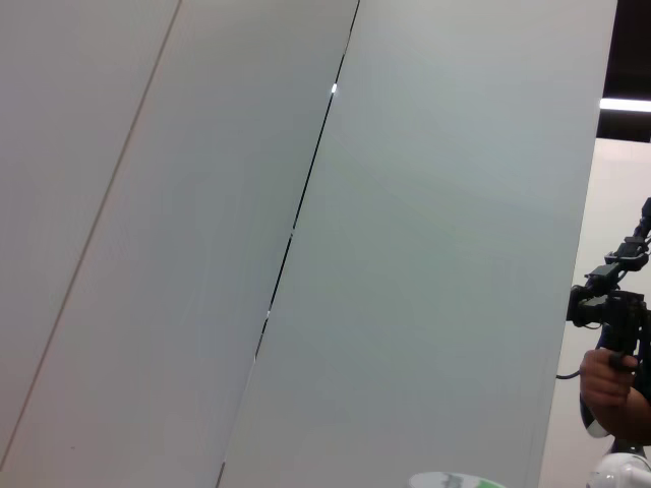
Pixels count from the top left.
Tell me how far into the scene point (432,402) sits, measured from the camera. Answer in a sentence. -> It's 0.81 metres away.
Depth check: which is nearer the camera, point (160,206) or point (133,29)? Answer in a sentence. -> Point (133,29) sits closer.
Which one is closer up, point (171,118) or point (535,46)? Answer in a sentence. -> The closer one is point (171,118).
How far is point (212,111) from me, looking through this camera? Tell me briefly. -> 0.65 metres.
